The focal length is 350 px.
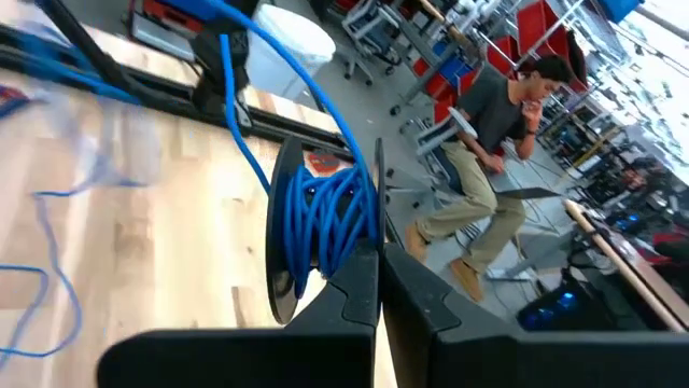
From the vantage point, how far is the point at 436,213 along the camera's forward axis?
2.162 meters

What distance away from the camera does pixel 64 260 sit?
0.360 metres

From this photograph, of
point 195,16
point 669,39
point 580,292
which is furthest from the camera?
point 669,39

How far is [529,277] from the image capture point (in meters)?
2.967

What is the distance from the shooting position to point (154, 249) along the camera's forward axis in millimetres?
425

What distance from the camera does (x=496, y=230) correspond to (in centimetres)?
213.8

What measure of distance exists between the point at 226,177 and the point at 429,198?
81.01 inches

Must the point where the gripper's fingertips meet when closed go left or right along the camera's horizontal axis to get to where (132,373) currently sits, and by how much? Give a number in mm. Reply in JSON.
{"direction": "left", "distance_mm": 33}

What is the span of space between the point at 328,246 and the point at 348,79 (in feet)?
11.957

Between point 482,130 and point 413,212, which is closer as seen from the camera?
point 482,130

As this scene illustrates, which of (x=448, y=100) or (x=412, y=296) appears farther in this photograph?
(x=448, y=100)

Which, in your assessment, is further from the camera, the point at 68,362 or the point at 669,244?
the point at 669,244

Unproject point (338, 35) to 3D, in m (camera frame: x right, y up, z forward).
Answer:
(-0.082, 1.726, 3.728)

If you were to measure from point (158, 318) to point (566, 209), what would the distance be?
7.874 ft

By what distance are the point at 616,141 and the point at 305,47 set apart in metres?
4.413

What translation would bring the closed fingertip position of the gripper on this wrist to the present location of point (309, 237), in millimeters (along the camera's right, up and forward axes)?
(-23, 5, 8)

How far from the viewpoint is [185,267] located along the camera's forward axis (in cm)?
43.2

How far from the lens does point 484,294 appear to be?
7.838ft

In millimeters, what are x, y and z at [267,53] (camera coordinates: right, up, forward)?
(-387, 701, 1708)

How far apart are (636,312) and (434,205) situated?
1.362 metres

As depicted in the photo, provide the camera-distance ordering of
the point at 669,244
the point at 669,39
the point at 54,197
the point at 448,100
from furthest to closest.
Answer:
1. the point at 669,39
2. the point at 448,100
3. the point at 669,244
4. the point at 54,197

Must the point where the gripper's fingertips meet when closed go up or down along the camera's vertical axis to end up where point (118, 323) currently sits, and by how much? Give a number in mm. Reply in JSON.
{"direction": "down", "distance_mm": 112}

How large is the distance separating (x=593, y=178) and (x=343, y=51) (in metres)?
3.510

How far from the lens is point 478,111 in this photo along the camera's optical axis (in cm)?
220.4

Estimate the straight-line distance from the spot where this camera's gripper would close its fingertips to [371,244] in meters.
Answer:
0.008

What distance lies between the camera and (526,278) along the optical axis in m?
2.934

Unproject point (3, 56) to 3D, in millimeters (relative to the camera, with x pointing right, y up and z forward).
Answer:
(-451, 184, 457)
